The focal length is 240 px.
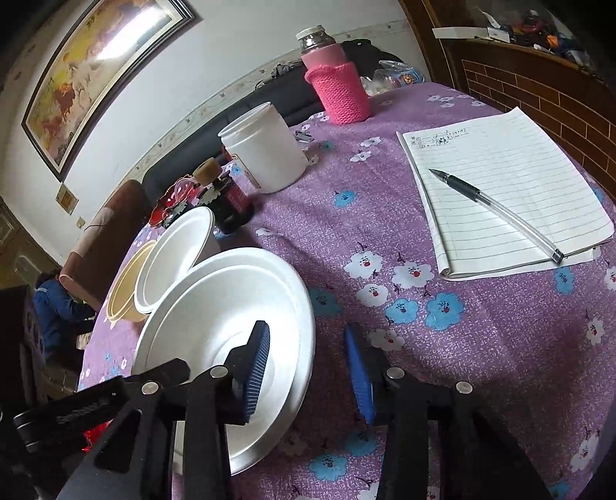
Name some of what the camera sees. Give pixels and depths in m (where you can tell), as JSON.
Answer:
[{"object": "pen", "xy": [496, 209], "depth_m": 0.127}, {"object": "white jar", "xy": [266, 150], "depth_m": 0.258}, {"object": "pink flask", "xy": [338, 88], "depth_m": 0.287}, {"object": "notebook", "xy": [508, 192]}]

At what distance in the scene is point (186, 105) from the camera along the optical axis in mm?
1159

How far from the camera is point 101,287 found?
3.316 feet

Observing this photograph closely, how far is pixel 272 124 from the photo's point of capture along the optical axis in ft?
0.80

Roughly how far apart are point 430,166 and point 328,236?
0.384ft

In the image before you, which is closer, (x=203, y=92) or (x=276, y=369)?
(x=276, y=369)

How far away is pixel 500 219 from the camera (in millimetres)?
125

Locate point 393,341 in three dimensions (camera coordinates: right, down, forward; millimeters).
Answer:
(52, 44, 126)

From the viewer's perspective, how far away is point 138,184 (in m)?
1.46

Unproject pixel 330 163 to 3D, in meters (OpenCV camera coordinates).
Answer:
(0.033, -0.131, 0.284)

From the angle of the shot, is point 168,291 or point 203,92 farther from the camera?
point 203,92

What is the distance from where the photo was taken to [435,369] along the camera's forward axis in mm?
104

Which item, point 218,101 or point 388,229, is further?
point 218,101

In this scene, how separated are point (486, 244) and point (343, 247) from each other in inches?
4.31

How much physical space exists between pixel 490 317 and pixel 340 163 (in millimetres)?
241

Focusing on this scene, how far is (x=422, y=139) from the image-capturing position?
0.683 ft

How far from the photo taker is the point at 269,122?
242mm

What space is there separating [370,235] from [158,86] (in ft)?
5.78
